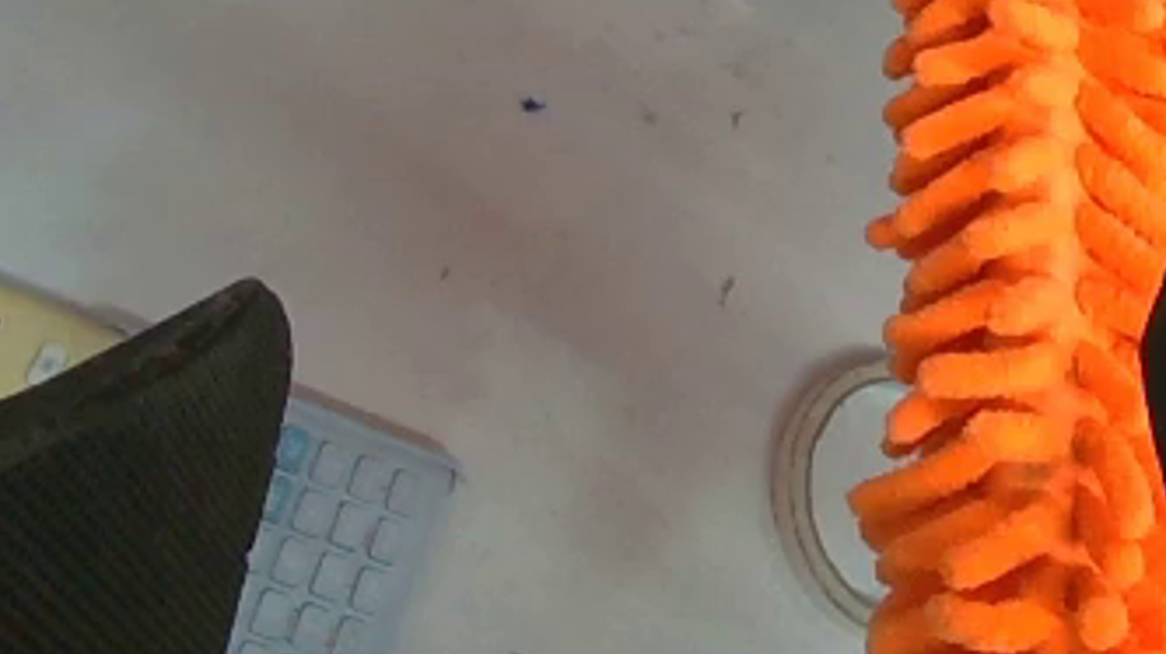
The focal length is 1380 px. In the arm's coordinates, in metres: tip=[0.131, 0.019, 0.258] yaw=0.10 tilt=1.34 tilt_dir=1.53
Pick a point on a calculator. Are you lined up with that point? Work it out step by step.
Calculator: at (358, 494)
Where the gripper would land if it went straight down: (202, 566)
Error right in the picture ≈ 0.033 m
Error up in the picture ≈ 0.019 m
Picture right, in the arm's axes = (cos(yaw), sin(yaw)) = (cos(0.10), sin(0.10)) = (0.995, 0.100)
Picture up, in the arm's axes = (-sin(yaw), cos(yaw)) = (-0.100, 0.995)
Move = error right × picture right + error up × picture up = 0.033 × (0.995, 0.100) + 0.019 × (-0.100, 0.995) = (0.031, 0.022) m
Target = tip + move = (0.131, 0.019) + (0.031, 0.022) = (0.162, 0.041) m
Length of the move = √(0.031² + 0.022²) = 0.038 m
Lined up (within 0.02 m)? 0.038 ≥ 0.02, so no
